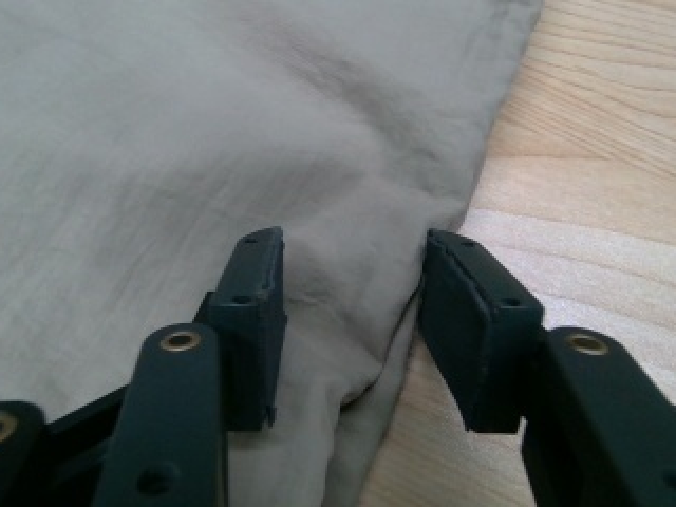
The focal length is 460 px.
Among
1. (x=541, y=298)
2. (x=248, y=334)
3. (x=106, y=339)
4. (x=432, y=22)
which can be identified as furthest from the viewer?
(x=432, y=22)

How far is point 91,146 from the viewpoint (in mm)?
112

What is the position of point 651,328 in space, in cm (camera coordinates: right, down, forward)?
(7.5, 1.8, 11.3)

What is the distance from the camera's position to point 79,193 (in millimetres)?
105

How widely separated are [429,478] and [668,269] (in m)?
0.080

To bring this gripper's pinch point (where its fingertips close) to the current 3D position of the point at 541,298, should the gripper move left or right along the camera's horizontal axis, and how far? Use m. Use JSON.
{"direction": "right", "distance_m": 0.046}

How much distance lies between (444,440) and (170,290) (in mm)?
68

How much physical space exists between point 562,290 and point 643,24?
10.0 cm

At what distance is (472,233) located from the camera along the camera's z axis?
11.3cm

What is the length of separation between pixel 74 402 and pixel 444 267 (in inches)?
3.00

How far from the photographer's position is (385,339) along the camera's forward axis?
0.304 ft

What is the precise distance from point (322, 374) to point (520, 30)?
0.122 metres

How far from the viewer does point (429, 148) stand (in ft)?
0.365

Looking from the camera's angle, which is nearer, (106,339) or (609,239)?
(106,339)

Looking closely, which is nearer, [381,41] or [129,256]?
[129,256]

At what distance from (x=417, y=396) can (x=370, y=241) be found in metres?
0.034

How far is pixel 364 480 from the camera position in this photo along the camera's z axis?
8.6 cm

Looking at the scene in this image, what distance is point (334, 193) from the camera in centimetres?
10.6

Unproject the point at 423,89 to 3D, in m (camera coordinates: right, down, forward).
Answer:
(0.022, -0.043, 0.121)

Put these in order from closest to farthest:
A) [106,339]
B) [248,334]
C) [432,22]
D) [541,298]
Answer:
1. [248,334]
2. [106,339]
3. [541,298]
4. [432,22]

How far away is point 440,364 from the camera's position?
8.9cm

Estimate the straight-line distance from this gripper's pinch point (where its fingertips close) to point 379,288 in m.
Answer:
0.018

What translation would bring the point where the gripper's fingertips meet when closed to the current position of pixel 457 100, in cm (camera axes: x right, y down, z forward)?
(2.8, -4.6, 0.9)

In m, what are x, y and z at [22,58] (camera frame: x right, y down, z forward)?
(-0.094, -0.058, 0.131)

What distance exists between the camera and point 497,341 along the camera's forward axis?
0.233 ft

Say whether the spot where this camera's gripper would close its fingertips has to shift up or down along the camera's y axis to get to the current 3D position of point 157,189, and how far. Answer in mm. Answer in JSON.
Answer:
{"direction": "up", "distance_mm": 21}
